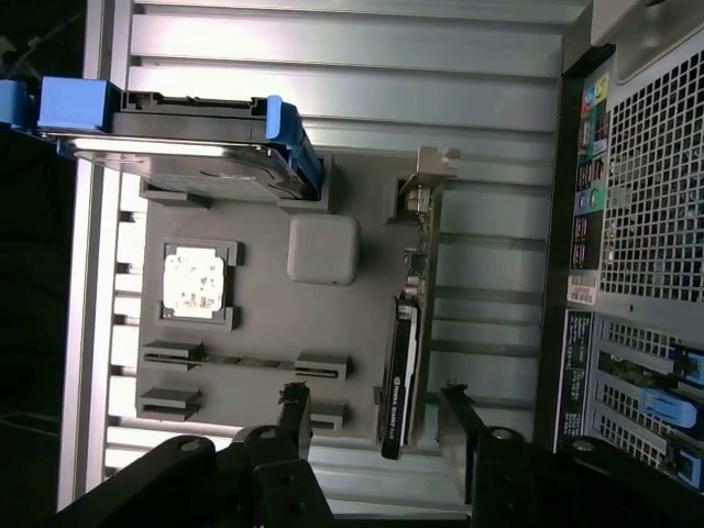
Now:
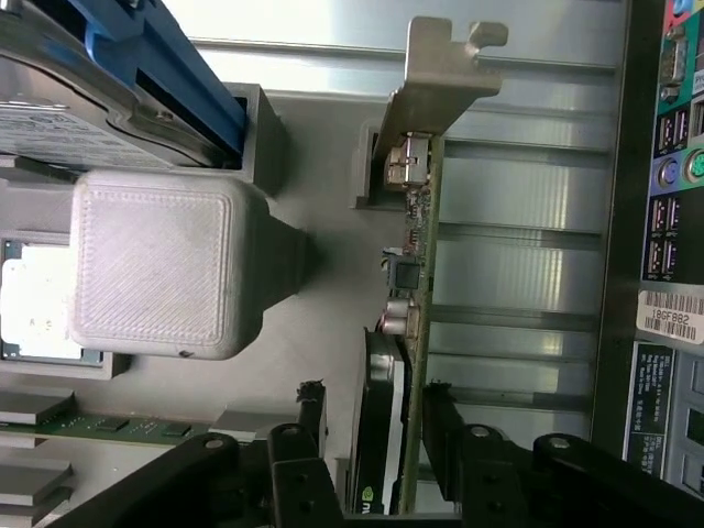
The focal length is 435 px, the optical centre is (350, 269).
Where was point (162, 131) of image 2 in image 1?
[290, 185]
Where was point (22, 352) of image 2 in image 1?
[175, 314]
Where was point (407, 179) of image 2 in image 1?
[418, 210]
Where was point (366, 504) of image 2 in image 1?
[396, 386]
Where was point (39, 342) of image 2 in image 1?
[186, 307]
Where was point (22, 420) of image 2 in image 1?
[180, 354]
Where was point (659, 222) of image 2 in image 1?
[579, 232]
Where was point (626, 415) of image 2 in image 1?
[561, 357]
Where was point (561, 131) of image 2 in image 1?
[519, 172]
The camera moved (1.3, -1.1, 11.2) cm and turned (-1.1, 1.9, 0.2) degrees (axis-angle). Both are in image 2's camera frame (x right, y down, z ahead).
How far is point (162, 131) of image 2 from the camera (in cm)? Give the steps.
In image 1: (290, 185)
Lens distortion: small
With the camera's turn undone = (290, 185) rotated by (1.1, -1.9, -0.2) degrees = (275, 176)
Shift in x = 275 − 162 = 113 px
Pixels from centre = 275 − 350 = -75 px
Depth = (focal length × move right − pixels from centre × move ahead) / shift = (435 × 1.3 − (-75) × 11.2) / 113 = (565.5 − (-840)) / 113 = 1405.5 / 113 = 12.4 cm
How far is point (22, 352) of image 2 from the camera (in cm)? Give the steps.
In image 1: (175, 314)
Lens distortion: small
With the camera's turn undone = (175, 314) rotated by (1.1, -1.9, -0.2) degrees = (158, 307)
Shift in x = 158 − 22 = 136 px
Pixels from centre = 158 − 350 = -192 px
Depth = (focal length × move right − pixels from centre × move ahead) / shift = (435 × 1.3 − (-192) × 11.2) / 136 = (565.5 − (-2150.4)) / 136 = 2715.9 / 136 = 20.0 cm
